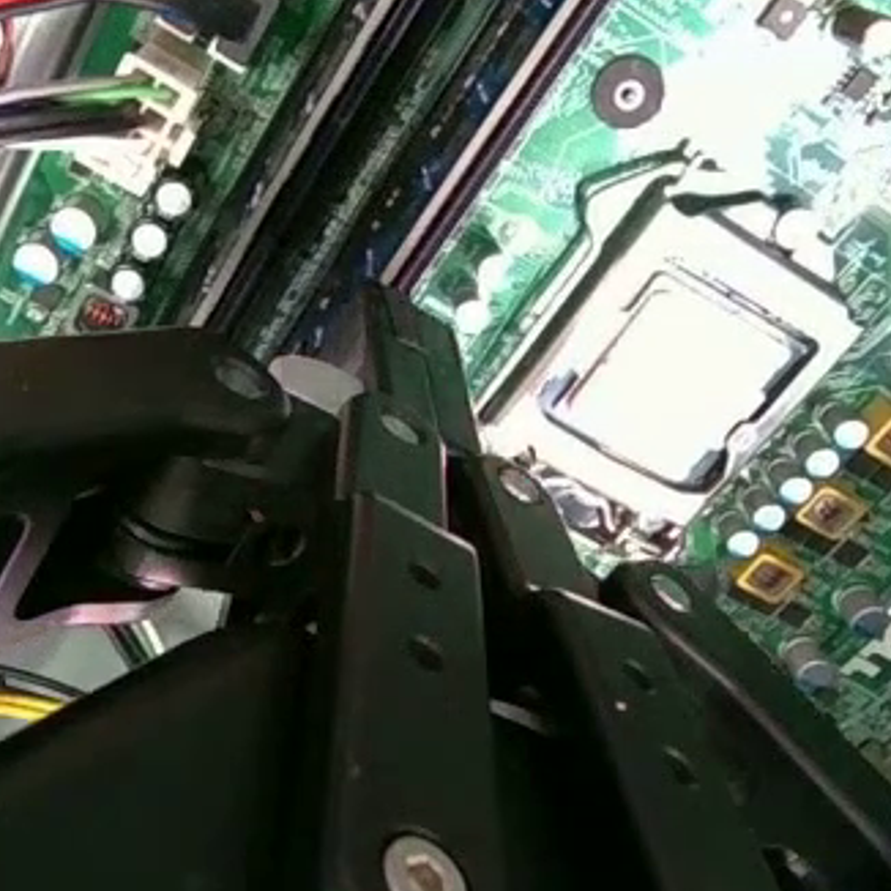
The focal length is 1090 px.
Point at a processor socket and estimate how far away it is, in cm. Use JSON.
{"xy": [673, 353], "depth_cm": 19.6}
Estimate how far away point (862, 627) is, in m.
0.224
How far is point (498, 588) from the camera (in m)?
0.109
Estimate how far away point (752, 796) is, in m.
0.102
